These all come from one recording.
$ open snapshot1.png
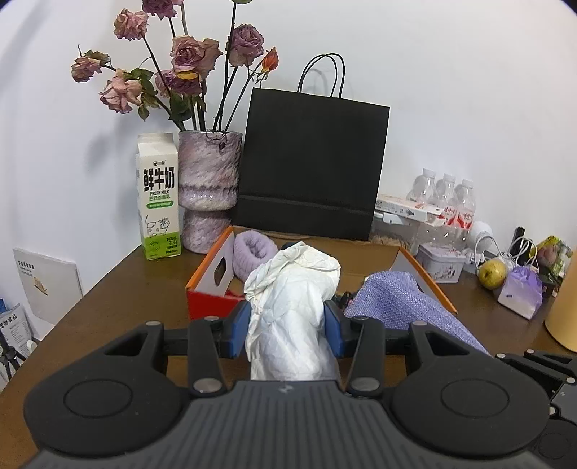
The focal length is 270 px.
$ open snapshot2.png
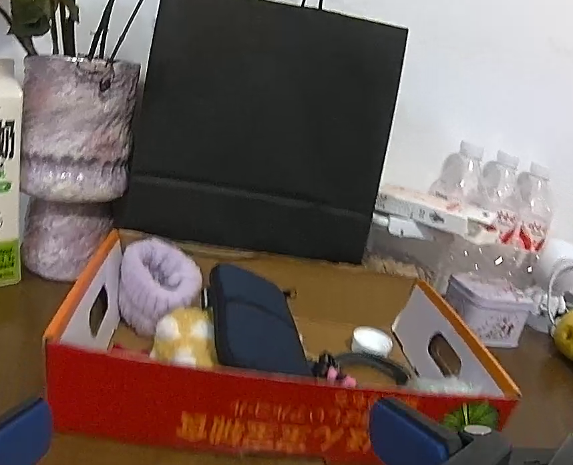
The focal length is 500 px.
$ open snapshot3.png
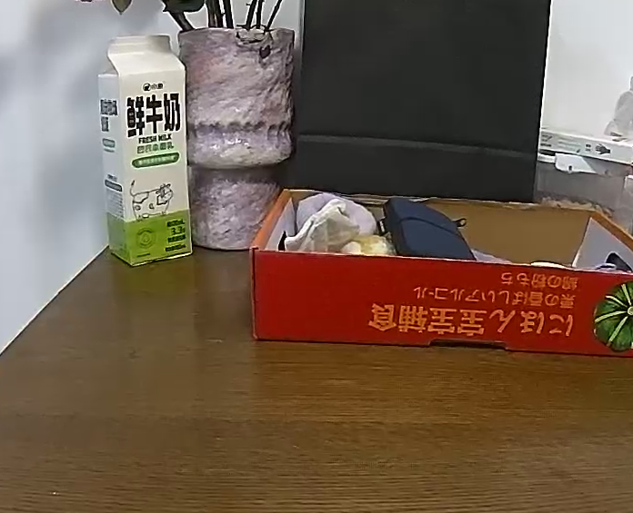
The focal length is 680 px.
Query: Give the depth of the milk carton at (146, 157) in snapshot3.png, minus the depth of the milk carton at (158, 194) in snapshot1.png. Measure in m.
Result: 0.232 m.
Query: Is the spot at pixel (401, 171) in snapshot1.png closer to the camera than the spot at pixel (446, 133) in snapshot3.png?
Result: Yes.
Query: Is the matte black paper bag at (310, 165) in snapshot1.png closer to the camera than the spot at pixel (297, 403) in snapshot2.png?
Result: No.
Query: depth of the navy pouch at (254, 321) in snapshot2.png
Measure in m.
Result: Roughly 0.344 m.
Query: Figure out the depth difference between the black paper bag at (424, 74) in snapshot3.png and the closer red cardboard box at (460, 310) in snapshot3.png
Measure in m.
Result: Roughly 0.195 m.
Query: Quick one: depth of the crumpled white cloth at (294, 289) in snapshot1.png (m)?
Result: Roughly 0.151 m.
